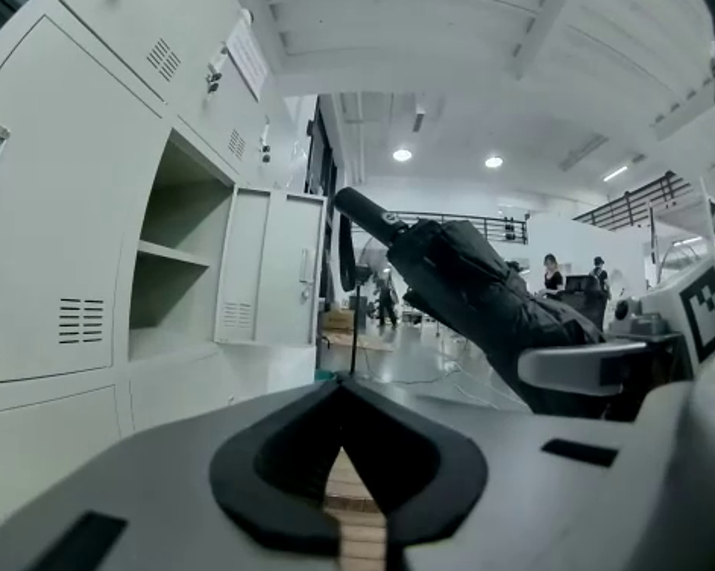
Depth of the spot at pixel (510, 129) minus depth of the spot at pixel (187, 223)?
[a] 212.2 in
[b] 130.7 in
Answer:
b
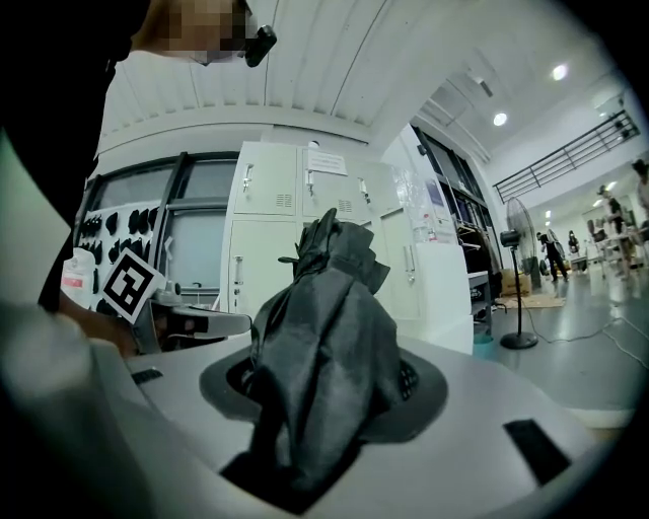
Depth of the spot at pixel (322, 140) minus depth of the spot at pixel (462, 302)?
[a] 36.8 in
[b] 54.1 in
[c] 25.0 in
Answer:
c
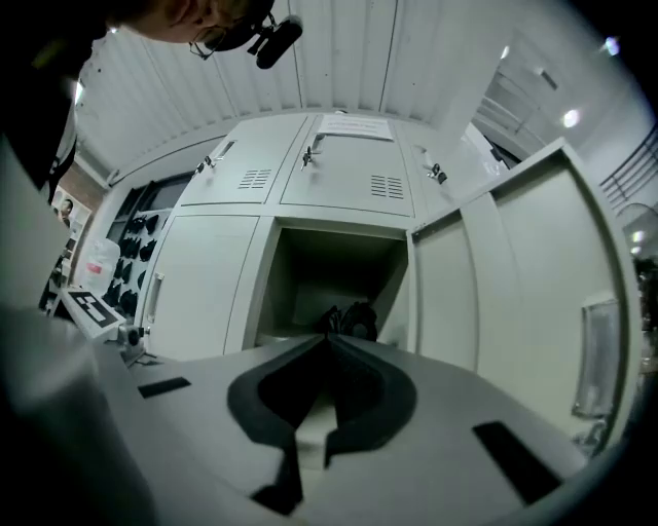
Depth of the spot at pixel (448, 167) minus depth of the spot at pixel (235, 221)?
[a] 1.0 in
[b] 0.3 in
[c] 2.1 in
[d] 0.5 in
Answer:
c
